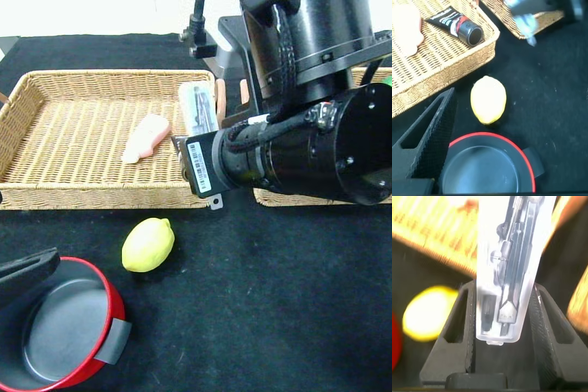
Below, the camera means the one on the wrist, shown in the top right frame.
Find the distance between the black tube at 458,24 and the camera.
around 36.4cm
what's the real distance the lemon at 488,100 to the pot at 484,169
around 11.7cm
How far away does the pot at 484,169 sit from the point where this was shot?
around 30.2cm
